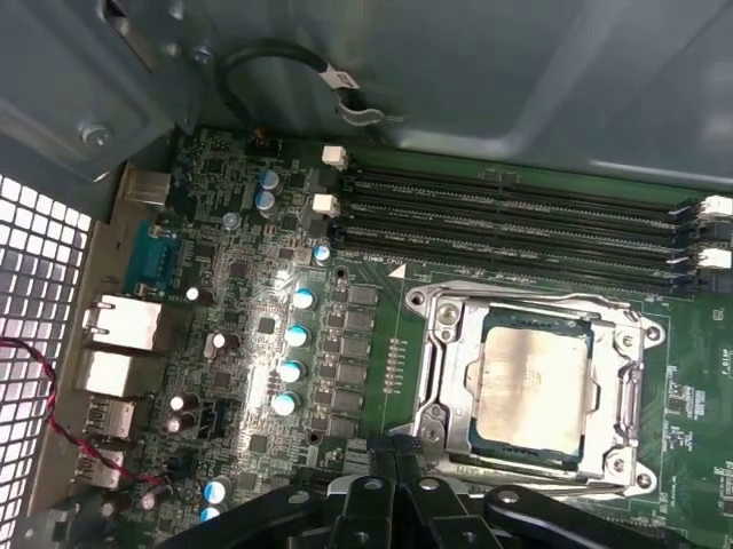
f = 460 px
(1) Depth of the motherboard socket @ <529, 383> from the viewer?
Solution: It's about 17cm away.
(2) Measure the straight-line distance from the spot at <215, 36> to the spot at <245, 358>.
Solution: 12cm
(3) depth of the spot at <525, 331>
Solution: Its depth is about 18cm.
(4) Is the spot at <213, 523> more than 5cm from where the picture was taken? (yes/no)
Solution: Yes.
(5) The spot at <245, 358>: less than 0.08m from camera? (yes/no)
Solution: No.
